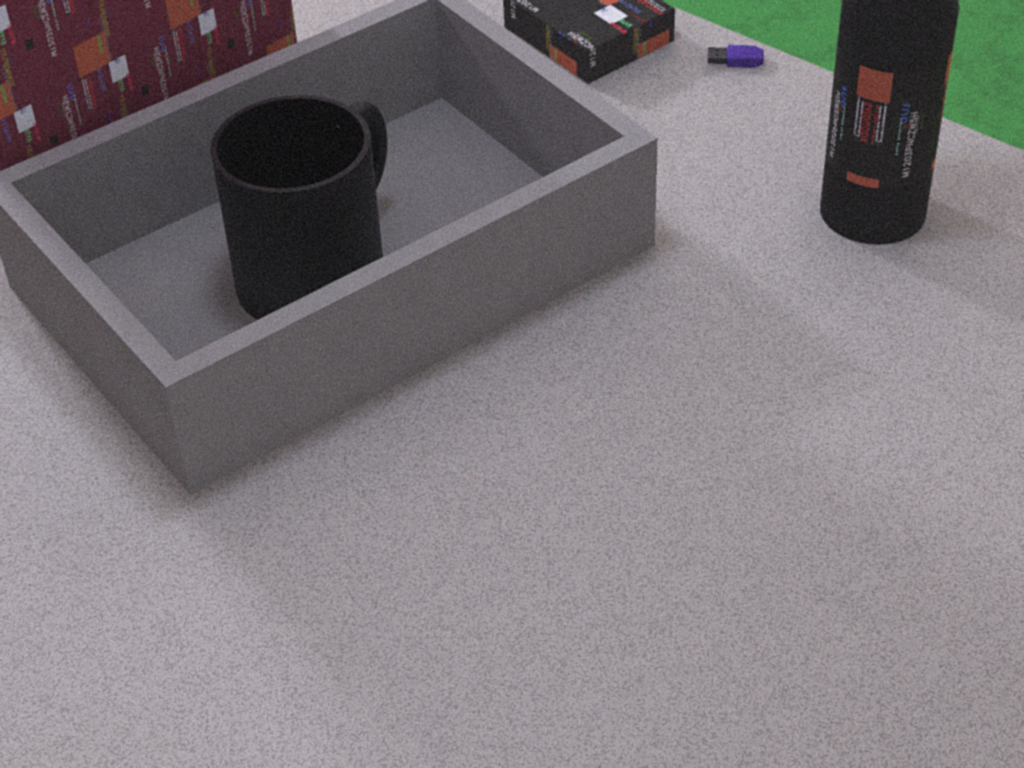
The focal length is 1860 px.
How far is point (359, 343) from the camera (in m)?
0.935
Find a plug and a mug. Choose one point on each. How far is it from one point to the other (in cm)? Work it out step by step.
Plug: pixel (736, 56), depth ≈ 116.0 cm
Mug: pixel (303, 221), depth ≈ 94.7 cm
Gap in the image plane ≈ 27.4 cm
Depth gap = 116.0 − 94.7 = 21.3 cm
Distance = √(gap in the image plane² + depth gap²) = √(27.4² + 21.3²) = 34.7 cm
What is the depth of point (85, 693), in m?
0.836
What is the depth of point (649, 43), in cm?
117.1
